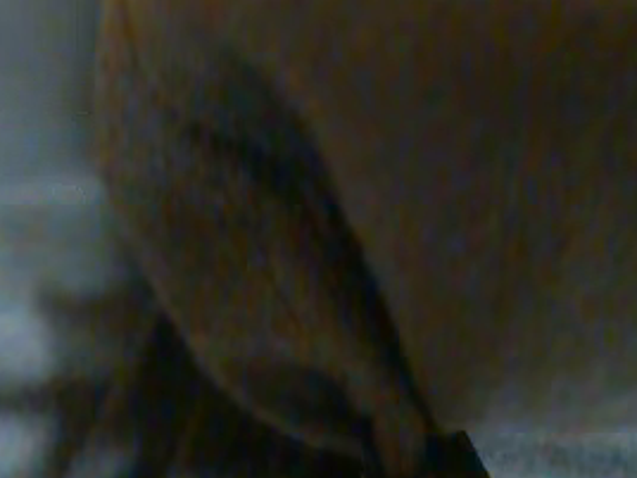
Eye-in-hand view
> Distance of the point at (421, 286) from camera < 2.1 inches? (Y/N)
N
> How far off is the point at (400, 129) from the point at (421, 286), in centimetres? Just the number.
2.3
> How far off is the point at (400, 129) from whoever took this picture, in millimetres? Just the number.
101
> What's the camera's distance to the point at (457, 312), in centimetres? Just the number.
10.9
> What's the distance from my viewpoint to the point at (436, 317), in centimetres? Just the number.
10.9
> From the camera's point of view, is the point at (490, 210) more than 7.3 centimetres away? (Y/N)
Y
